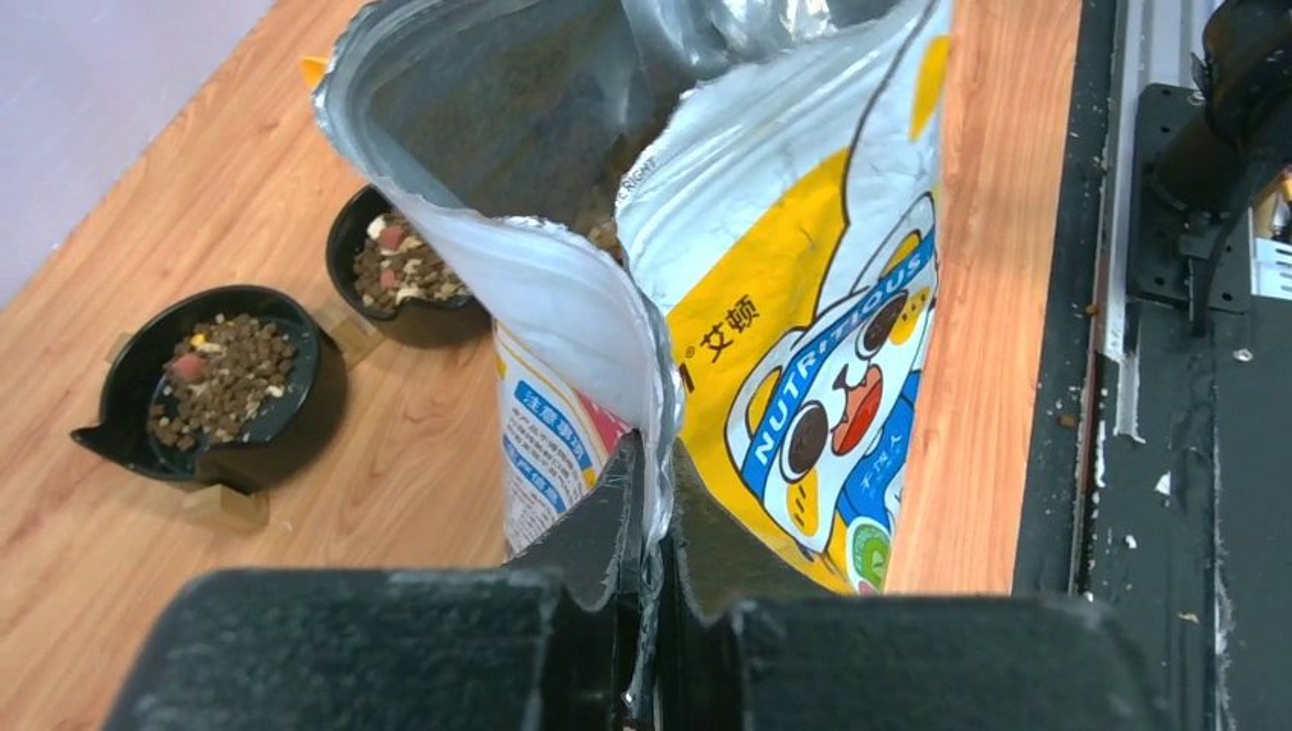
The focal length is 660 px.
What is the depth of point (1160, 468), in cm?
38.4
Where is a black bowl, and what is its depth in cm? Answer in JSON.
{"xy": [288, 433], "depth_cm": 37.0}
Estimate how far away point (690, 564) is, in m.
0.08
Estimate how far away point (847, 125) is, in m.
0.15
